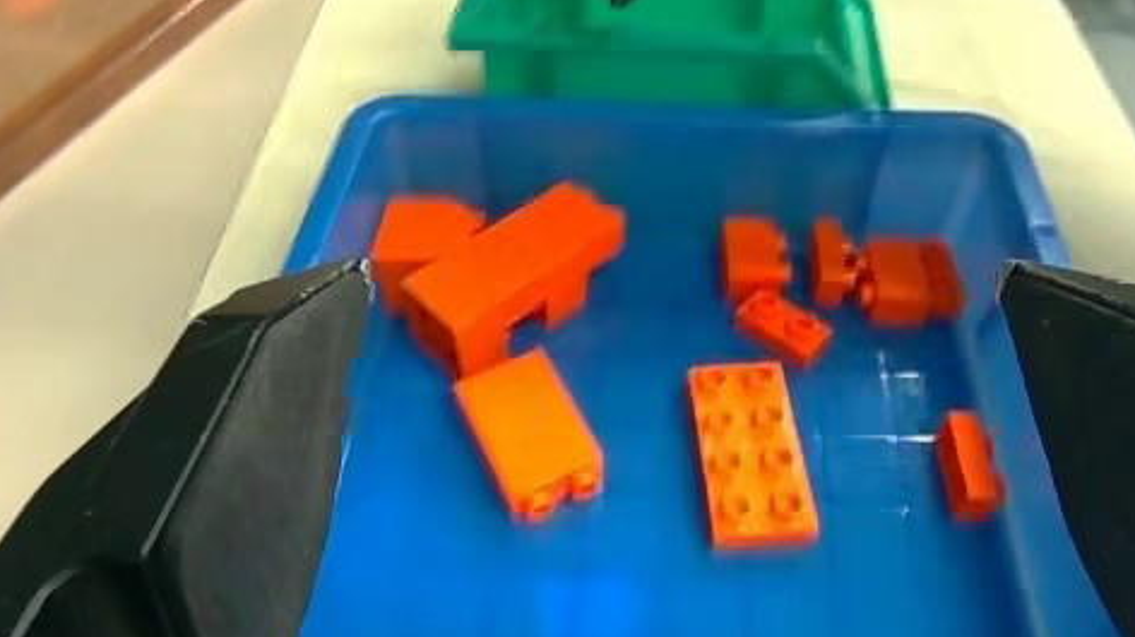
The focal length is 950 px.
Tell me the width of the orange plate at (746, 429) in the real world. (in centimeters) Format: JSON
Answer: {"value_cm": 2.9}
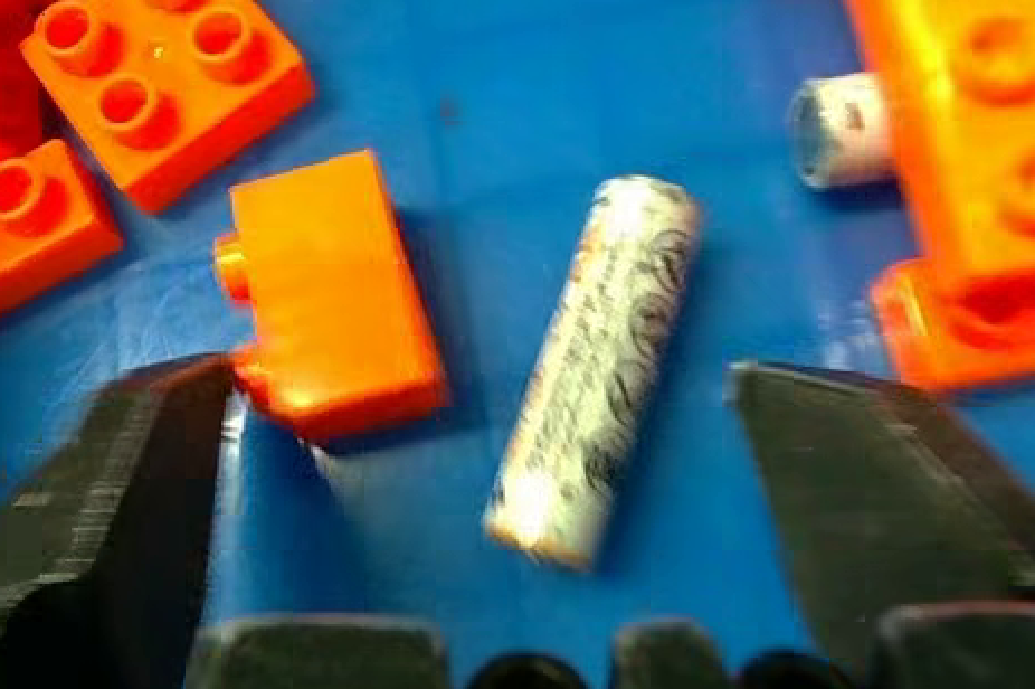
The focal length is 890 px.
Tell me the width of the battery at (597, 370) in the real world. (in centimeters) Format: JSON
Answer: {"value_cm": 1.4}
